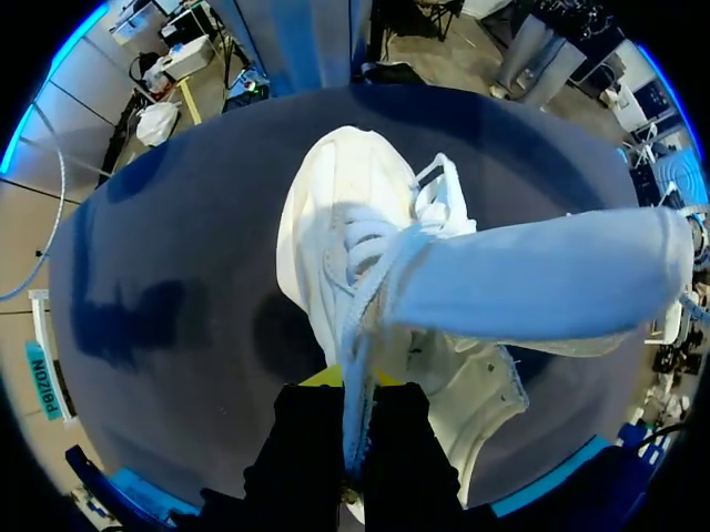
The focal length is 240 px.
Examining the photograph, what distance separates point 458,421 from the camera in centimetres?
16.6

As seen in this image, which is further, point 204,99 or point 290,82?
point 204,99

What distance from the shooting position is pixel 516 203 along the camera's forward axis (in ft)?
0.681

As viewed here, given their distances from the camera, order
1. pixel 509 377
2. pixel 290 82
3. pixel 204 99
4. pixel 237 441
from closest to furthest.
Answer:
pixel 509 377 → pixel 237 441 → pixel 290 82 → pixel 204 99

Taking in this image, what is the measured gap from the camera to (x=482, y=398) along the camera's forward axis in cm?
16.8

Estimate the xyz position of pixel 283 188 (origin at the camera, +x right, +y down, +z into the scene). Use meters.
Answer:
(-0.067, -0.080, 0.210)

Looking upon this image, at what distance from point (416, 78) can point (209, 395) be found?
1.053 metres

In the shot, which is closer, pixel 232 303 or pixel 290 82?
pixel 232 303

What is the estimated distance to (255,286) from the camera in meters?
0.207

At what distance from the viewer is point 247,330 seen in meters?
0.206

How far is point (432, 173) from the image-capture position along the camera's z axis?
207 millimetres

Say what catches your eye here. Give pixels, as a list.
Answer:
- shoe [334, 222]
- tongue [533, 278]

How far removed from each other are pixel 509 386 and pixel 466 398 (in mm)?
49

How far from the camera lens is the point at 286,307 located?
8.10 inches

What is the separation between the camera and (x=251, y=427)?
0.201m

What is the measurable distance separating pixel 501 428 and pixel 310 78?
0.781m

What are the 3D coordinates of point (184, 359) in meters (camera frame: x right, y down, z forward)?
(-0.194, 0.102, 0.205)

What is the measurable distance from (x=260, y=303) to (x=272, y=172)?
129 mm
